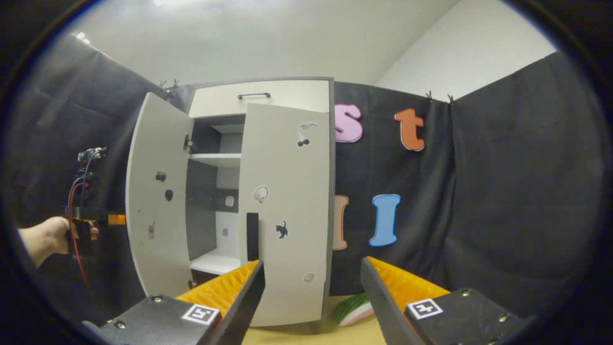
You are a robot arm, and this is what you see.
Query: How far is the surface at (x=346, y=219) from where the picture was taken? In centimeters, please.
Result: Looks like 92.7 centimeters.
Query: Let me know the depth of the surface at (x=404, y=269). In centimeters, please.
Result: Somewhere near 89.9 centimeters.
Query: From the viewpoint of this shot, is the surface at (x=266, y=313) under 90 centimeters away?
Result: yes
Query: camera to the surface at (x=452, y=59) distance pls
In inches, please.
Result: The surface at (x=452, y=59) sits about 40.6 inches away.
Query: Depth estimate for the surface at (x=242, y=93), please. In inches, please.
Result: Depth: 25.0 inches.
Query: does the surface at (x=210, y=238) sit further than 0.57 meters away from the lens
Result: yes
